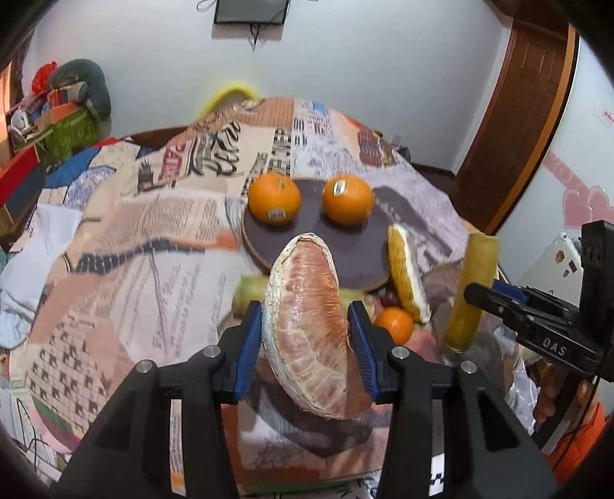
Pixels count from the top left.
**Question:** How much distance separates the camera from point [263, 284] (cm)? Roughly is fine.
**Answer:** 18 cm

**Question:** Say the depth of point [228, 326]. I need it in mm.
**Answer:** 180 mm

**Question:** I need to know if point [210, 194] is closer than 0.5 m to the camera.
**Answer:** yes

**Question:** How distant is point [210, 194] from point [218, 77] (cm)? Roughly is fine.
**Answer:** 129 cm

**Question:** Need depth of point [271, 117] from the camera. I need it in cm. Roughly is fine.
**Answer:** 55 cm

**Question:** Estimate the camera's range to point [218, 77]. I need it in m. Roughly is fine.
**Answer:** 1.07 m

